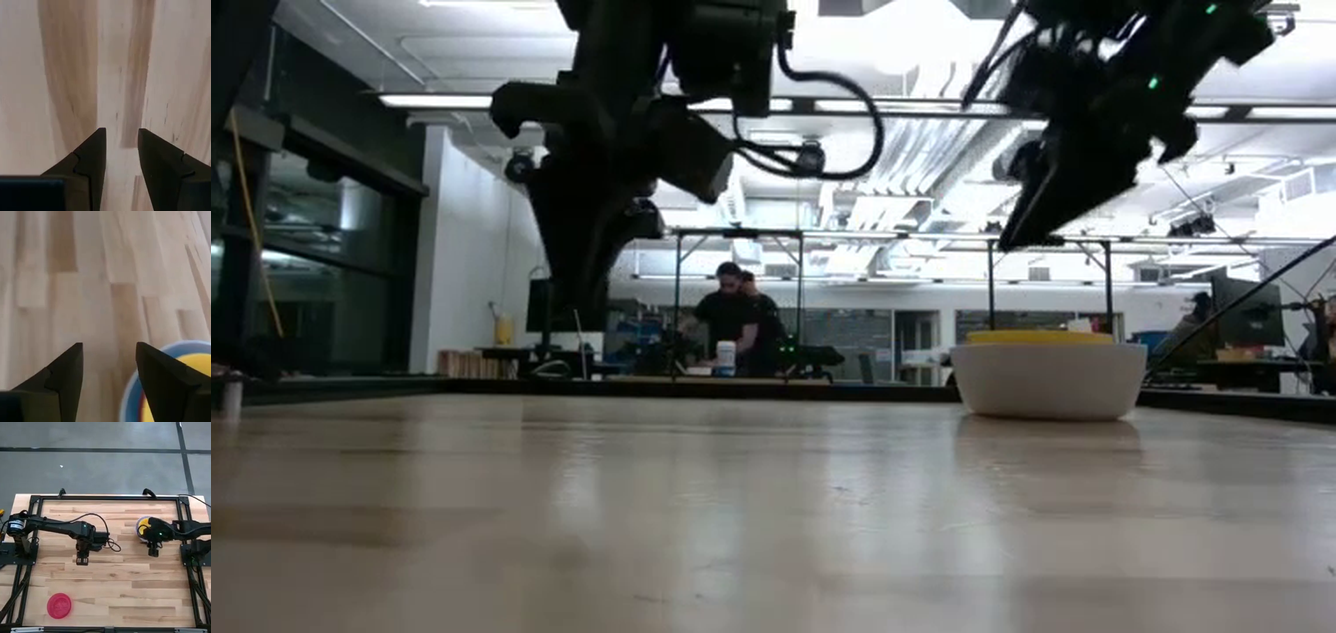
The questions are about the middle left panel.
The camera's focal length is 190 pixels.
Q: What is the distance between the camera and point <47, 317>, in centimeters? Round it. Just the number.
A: 24
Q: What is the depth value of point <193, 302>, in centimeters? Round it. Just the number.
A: 29
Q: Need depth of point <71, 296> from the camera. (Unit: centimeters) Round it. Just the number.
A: 26
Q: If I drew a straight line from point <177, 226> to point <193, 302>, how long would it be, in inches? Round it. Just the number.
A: 6
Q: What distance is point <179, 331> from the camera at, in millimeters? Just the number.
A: 271
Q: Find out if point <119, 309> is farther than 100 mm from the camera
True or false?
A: True
